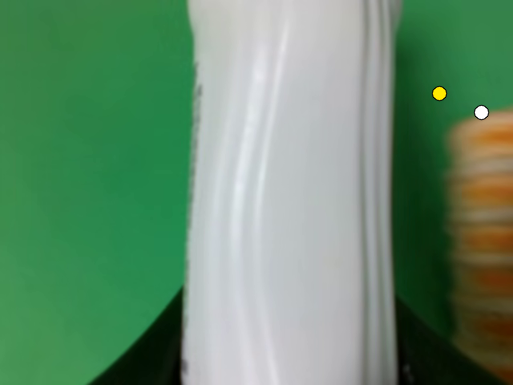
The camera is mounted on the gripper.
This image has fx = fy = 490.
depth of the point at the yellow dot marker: 19 cm
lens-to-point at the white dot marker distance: 19 cm
